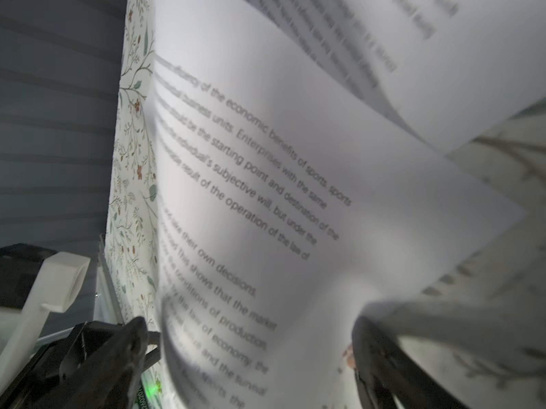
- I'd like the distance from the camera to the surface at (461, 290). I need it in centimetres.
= 7.7
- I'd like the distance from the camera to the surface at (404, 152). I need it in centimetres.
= 8.4
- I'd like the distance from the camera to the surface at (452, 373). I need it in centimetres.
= 8.0
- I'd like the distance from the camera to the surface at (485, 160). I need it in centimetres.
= 7.2
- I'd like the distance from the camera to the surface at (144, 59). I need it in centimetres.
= 24.0
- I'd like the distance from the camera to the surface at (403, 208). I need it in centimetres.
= 8.6
